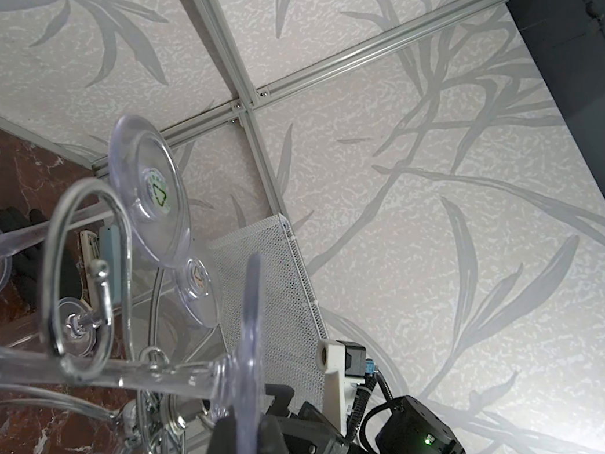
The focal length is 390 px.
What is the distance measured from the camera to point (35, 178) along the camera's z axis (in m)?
0.61

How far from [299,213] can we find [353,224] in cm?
11.3

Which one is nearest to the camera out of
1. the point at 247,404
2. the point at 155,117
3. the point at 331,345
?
the point at 247,404

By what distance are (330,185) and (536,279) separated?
1.371ft

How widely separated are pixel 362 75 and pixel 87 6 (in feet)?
1.87

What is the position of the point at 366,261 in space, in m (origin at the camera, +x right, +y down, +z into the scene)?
(0.125, 0.064, 0.827)

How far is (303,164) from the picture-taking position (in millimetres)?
860

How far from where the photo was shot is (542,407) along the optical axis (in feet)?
2.55

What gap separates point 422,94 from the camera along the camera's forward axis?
85.9 centimetres

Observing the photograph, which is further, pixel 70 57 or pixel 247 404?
pixel 70 57

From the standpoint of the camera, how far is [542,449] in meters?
0.77

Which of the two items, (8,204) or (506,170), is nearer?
(8,204)

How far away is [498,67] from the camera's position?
2.802 ft

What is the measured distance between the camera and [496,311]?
31.55 inches

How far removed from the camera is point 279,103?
2.881 ft

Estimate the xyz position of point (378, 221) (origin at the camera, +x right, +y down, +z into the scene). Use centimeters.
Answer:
(15.0, -1.1, 83.6)

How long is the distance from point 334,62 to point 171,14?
39.4cm
